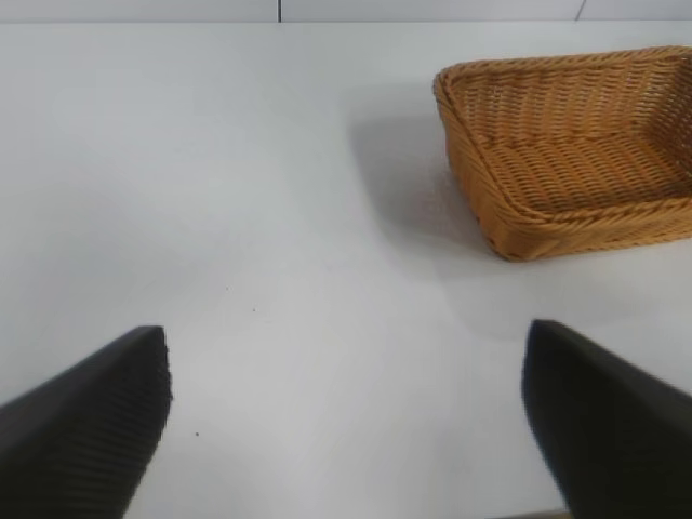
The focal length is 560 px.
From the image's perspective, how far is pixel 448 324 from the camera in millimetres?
423

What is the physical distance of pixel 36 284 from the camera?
1.362 ft

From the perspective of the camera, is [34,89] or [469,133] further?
[34,89]

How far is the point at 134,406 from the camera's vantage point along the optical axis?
0.11 m

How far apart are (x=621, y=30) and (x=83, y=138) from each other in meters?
0.66

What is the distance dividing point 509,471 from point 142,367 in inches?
12.21

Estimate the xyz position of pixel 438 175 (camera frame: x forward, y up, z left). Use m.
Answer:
(0.528, 0.066, -0.081)

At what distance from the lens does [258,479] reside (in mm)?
341

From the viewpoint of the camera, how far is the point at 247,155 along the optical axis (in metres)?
0.52

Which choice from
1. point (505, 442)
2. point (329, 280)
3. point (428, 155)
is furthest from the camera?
point (428, 155)

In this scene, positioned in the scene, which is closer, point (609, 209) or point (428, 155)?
point (609, 209)

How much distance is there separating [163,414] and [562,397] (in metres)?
0.08

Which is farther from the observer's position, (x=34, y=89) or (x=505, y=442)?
(x=34, y=89)

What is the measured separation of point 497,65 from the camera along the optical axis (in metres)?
0.49

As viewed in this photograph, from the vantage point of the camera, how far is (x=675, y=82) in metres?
0.53

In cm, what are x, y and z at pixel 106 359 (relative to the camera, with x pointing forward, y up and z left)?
(10.0, -2.0, 4.4)

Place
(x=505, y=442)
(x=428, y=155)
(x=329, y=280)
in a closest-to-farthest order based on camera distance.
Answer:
(x=505, y=442)
(x=329, y=280)
(x=428, y=155)

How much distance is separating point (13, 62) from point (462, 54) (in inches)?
19.15

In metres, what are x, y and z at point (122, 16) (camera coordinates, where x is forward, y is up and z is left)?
(0.637, 0.259, 0.260)

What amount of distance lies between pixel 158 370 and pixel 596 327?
39.1cm

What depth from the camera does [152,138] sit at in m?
0.53

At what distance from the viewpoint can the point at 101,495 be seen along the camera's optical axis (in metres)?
0.09

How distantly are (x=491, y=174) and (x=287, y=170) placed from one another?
19.0 cm
